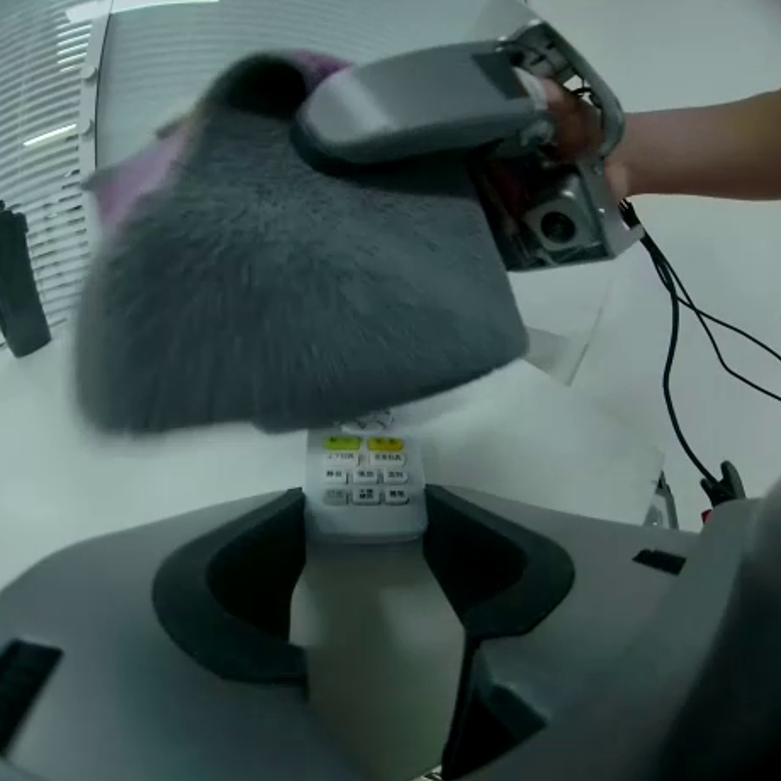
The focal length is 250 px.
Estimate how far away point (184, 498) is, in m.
0.10
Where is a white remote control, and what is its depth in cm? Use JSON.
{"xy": [362, 481], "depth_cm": 7.2}
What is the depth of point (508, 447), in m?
0.14
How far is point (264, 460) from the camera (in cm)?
12.1
